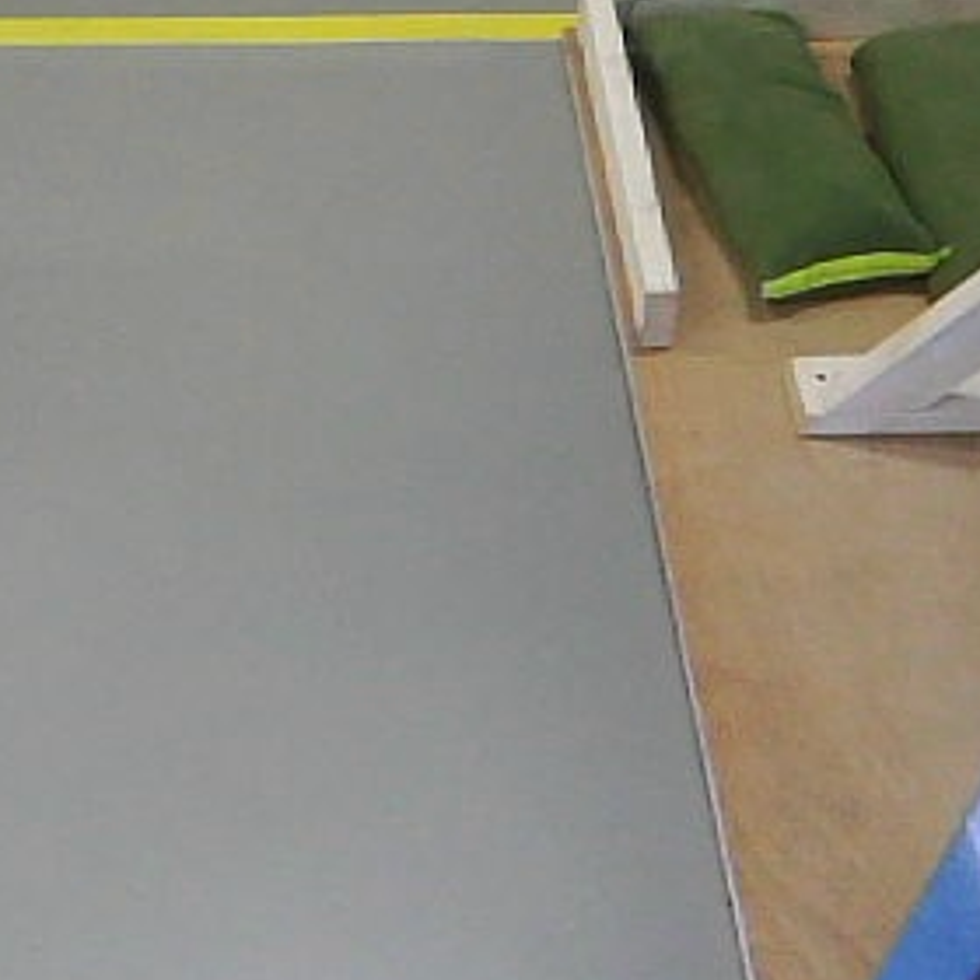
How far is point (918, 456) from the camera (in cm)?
166.3
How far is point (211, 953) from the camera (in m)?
1.354
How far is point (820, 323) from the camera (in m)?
1.781
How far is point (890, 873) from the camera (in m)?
1.389
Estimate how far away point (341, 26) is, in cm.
215.1
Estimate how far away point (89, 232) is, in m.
1.903
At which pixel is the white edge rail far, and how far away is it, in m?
(831, 1), 2.069 m
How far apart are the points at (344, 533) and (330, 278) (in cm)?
35.6
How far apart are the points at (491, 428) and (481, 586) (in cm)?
19.3
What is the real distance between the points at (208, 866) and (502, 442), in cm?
53.1
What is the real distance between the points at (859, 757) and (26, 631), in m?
0.739
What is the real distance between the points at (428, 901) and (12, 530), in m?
0.537
